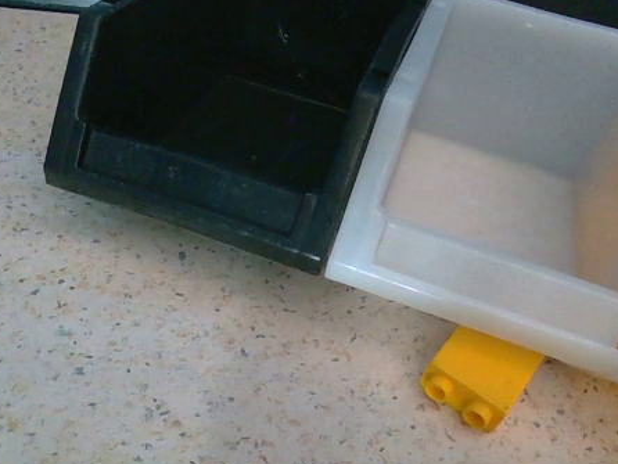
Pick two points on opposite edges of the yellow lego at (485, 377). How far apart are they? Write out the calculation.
Physical size ≈ 3.1 cm
Edge pixels: (441, 349), (517, 397)
Apparent size = √((517 - 441)² + (397 - 349)²) = 90 px
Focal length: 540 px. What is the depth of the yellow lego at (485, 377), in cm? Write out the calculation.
Depth = focal length · physical size / apparent size = 540 · 3.1 / 90 = 18.6 cm
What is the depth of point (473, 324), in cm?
19.6
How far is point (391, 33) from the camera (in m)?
0.229
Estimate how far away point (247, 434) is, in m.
0.185
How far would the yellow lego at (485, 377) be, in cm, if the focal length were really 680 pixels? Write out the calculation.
Depth = focal length · physical size / apparent size = 680 · 3.1 / 90 = 23.4 cm
